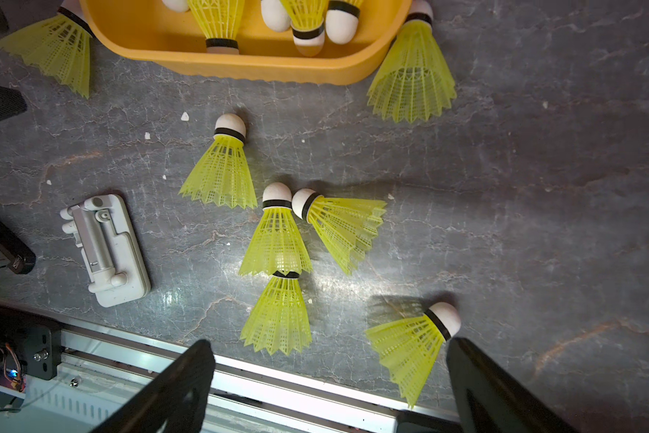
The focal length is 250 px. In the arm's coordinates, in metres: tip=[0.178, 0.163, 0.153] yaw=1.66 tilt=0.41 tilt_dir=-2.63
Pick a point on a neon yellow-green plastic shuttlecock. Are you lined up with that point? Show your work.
Neon yellow-green plastic shuttlecock: at (408, 340)
Spot straight below the gripper: (354, 267)
Error right in the picture: about 0.044 m
Error up in the picture: about -0.054 m
Picture right, in the arm's axes = (cos(yaw), sin(yaw)) = (cos(1.66), sin(1.66)) = (-0.089, 0.996)
Picture up, in the arm's axes = (-sin(yaw), cos(yaw)) = (-0.996, -0.089)
Move = error right * picture right + error up * picture up = 0.044 * (-0.089, 0.996) + (-0.054) * (-0.996, -0.089) = (0.050, 0.049) m
Target = tip + move = (0.178, 0.163) + (0.050, 0.049) = (0.228, 0.212) m
Distance to move = sqrt(0.050^2 + 0.049^2) = 0.070 m
Lined up (within 0.02 m)? 0.070 >= 0.02, so no
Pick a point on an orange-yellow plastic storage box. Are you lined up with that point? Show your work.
Orange-yellow plastic storage box: at (147, 32)
Spot straight below the gripper: (354, 267)
Error right in the picture: about -0.195 m
Error up in the picture: about 0.195 m
Picture right, in the arm's axes = (cos(yaw), sin(yaw)) = (cos(1.66), sin(1.66)) = (-0.089, 0.996)
Picture up, in the arm's axes = (-sin(yaw), cos(yaw)) = (-0.996, -0.089)
Move = error right * picture right + error up * picture up = -0.195 * (-0.089, 0.996) + 0.195 * (-0.996, -0.089) = (-0.177, -0.212) m
Target = tip + move = (0.178, 0.163) + (-0.177, -0.212) = (0.001, -0.049) m
Distance to move = sqrt((-0.177)^2 + (-0.212)^2) = 0.276 m
Lined up (within 0.02 m)? 0.276 >= 0.02, so no
